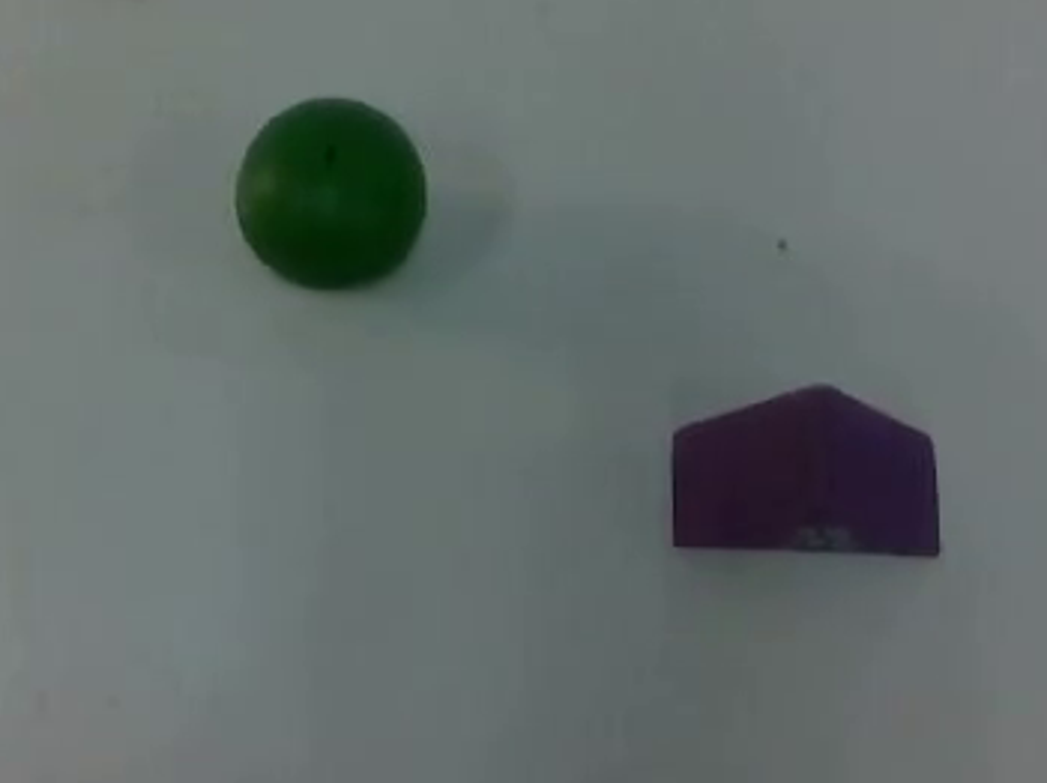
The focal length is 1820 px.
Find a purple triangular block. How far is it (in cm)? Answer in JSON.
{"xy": [806, 476], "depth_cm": 38.6}
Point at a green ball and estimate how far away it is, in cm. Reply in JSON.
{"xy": [330, 189], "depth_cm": 41.0}
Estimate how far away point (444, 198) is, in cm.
45.0
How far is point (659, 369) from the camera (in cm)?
43.1
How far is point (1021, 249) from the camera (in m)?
0.442
